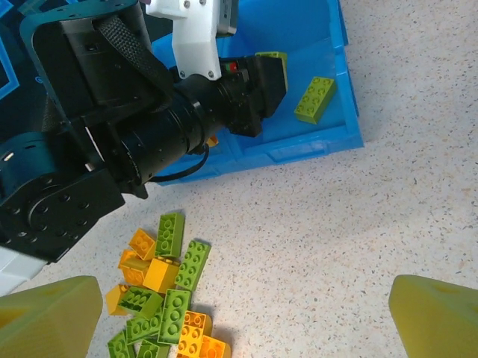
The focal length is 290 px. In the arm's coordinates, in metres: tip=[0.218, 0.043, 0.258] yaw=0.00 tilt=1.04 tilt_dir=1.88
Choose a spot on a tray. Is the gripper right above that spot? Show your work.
Tray: at (314, 142)
Where the gripper would land: (361, 324)
Gap right in the picture: about -0.008 m
Gap up in the picture: about 0.187 m
Picture right, in the arm's axes = (cos(yaw), sin(yaw)) = (cos(0.00), sin(0.00)) = (1.000, 0.000)
Picture up, in the arm's axes = (-sin(yaw), cos(yaw)) = (0.000, 1.000)
Move = gap right * picture right + gap up * picture up = -0.008 * (1.000, 0.000) + 0.187 * (0.000, 1.000) = (-0.008, 0.187) m
Target = tip + move = (0.218, 0.043) + (-0.008, 0.187) = (0.210, 0.230) m
Distance to move = sqrt((-0.008)^2 + 0.187^2) = 0.187 m
Lined up (within 0.02 m)? 0.187 >= 0.02, so no
